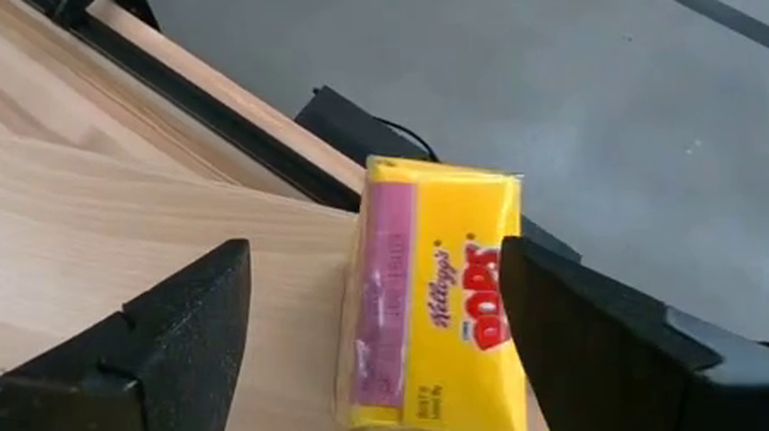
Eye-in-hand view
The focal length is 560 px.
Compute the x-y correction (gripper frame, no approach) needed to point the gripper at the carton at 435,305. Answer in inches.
right 0.6 inches and down 0.9 inches

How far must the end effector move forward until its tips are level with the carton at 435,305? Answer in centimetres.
~1.6 centimetres

